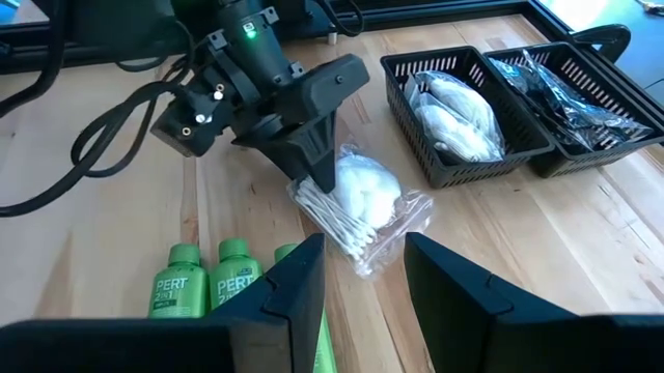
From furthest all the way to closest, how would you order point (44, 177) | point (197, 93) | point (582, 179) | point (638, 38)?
point (638, 38)
point (582, 179)
point (44, 177)
point (197, 93)

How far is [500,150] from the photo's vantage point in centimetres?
29.8

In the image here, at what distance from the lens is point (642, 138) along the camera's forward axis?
30.8cm

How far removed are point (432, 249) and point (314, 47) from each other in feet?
1.359

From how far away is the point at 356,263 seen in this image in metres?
0.278

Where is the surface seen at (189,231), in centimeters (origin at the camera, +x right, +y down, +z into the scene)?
(-12.9, 3.9, 28.9)

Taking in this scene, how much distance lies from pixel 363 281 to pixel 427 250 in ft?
0.629

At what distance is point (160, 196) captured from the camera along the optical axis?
1.007 ft

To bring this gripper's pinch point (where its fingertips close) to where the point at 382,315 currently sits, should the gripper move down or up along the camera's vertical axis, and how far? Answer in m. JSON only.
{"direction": "down", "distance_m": 0.080}

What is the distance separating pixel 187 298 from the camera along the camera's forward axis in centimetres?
23.3

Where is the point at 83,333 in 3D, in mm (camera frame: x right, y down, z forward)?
(-26, 15, 34)

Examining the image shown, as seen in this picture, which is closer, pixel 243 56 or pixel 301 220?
pixel 243 56

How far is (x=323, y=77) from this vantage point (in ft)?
0.636

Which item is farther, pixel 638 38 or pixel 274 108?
pixel 638 38

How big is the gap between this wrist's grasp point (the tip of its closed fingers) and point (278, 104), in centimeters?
13.8

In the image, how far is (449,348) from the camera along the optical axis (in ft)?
0.244

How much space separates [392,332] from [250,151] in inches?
8.44

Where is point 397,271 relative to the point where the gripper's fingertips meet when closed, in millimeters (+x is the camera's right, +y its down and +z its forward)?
(37, 52, 167)

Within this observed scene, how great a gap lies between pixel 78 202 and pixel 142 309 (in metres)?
0.126

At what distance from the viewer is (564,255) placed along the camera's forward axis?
292 millimetres

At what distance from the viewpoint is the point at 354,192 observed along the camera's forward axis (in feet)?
0.963

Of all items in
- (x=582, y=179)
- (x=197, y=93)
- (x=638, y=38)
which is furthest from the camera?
(x=638, y=38)

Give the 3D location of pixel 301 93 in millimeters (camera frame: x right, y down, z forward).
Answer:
(-22, -53, 192)

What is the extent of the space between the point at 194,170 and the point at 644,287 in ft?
1.343

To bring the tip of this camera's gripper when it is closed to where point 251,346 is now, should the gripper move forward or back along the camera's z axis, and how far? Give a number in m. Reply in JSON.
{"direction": "back", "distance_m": 0.069}

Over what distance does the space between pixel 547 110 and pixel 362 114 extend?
18.2cm

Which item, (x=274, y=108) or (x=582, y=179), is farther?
(x=582, y=179)
